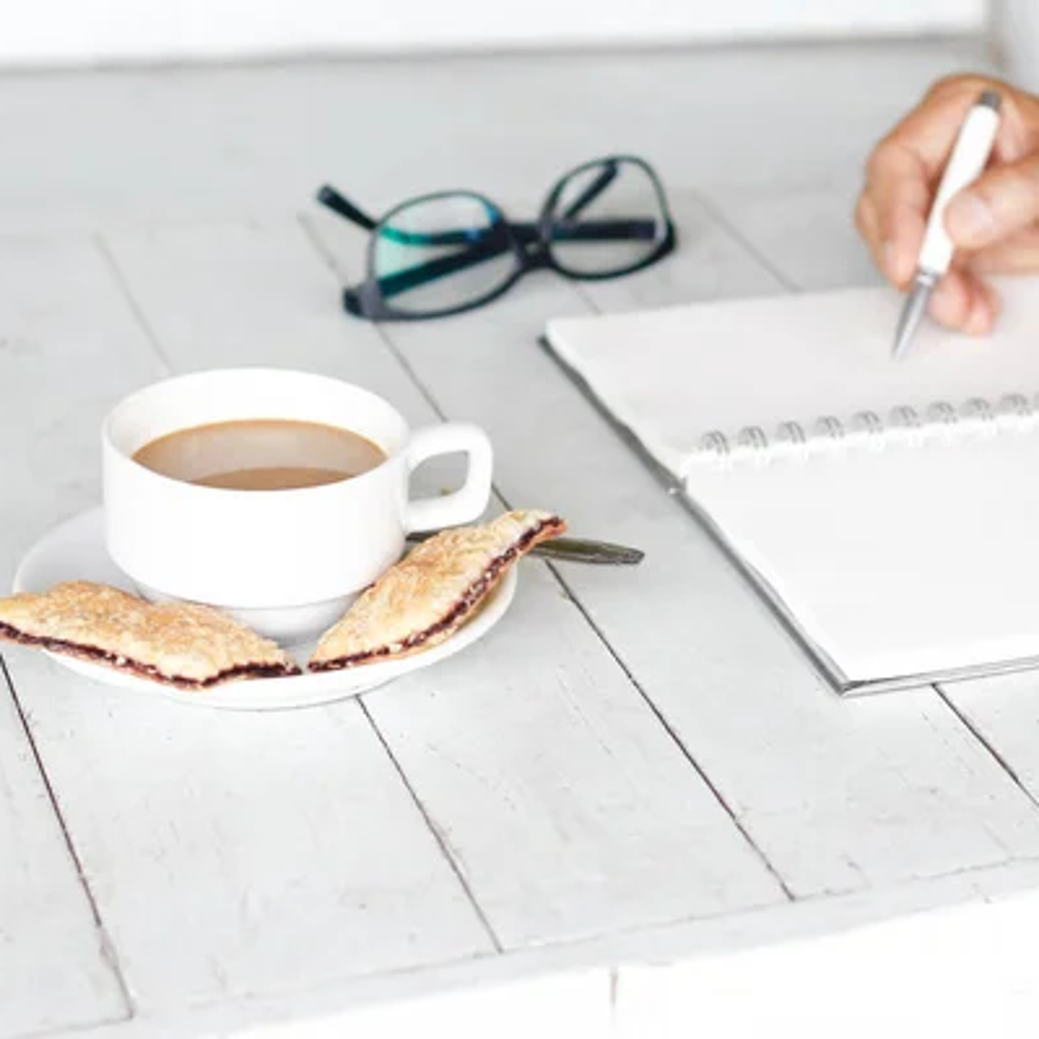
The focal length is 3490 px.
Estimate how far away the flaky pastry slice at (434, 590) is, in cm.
98.4
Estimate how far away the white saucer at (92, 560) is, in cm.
99.2
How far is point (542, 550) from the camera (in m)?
1.07
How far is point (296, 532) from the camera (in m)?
0.99
